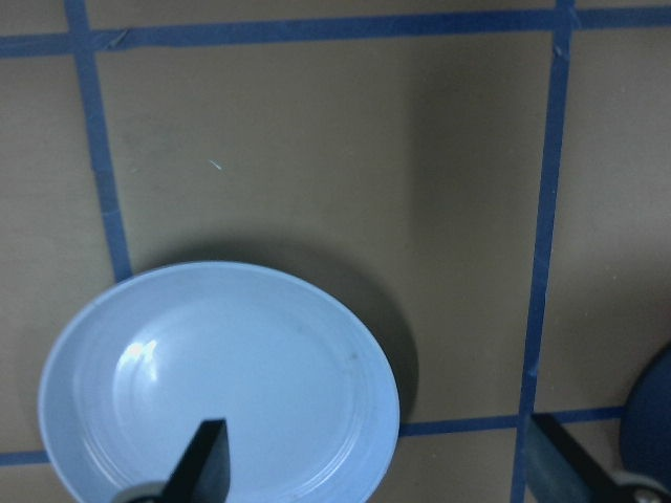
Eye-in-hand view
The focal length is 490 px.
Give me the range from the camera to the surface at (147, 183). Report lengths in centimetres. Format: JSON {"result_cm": 25.7}
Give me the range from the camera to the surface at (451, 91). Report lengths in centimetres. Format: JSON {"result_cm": 25.1}
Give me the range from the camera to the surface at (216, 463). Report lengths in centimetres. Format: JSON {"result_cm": 12.9}
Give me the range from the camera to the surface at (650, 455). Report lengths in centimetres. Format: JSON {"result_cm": 31.4}
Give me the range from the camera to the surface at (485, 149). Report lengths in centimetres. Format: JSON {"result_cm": 26.1}
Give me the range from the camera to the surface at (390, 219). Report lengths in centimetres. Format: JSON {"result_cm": 27.0}
